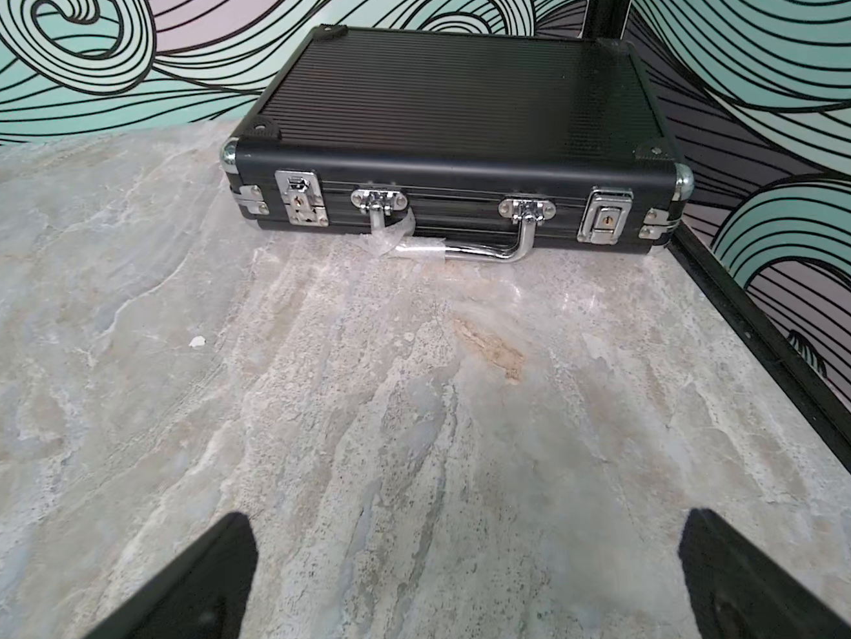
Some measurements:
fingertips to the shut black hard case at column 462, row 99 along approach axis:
286 millimeters
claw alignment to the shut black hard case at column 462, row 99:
right: 5 millimeters; up: 61 millimeters
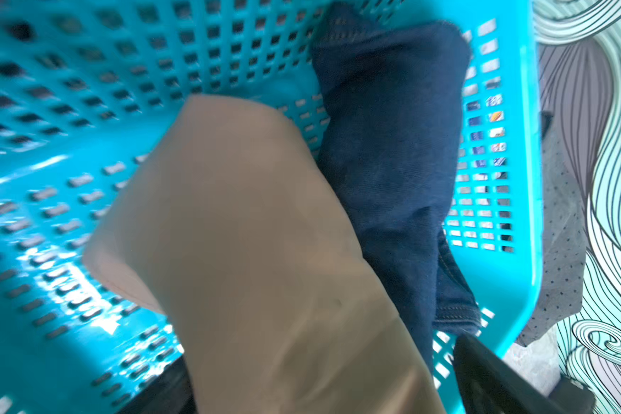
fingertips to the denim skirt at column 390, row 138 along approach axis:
67 millimeters
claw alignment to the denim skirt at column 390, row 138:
right: 29 millimeters; up: 60 millimeters
